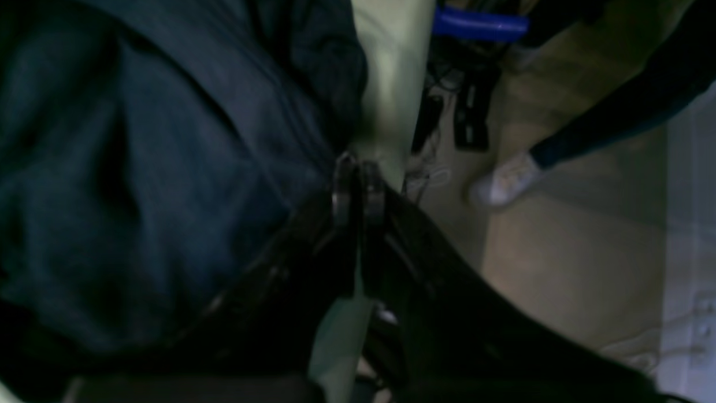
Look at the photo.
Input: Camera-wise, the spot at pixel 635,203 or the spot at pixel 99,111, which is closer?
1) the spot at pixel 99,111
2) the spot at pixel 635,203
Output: 1)
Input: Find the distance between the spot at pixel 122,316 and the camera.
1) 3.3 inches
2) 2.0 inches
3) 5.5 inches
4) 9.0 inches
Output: 3)
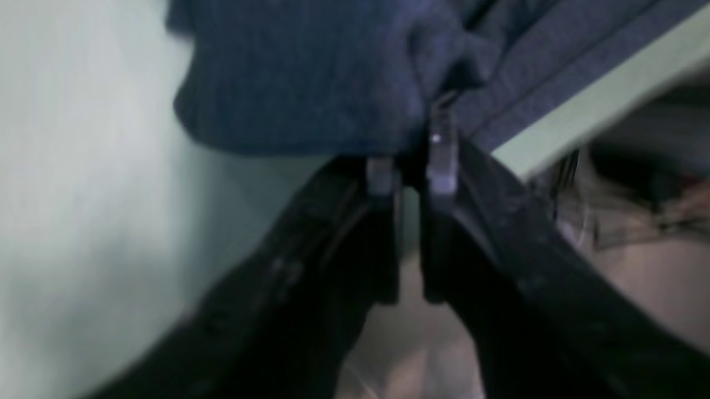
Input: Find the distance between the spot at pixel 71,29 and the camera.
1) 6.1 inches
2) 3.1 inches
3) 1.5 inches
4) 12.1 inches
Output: 1)
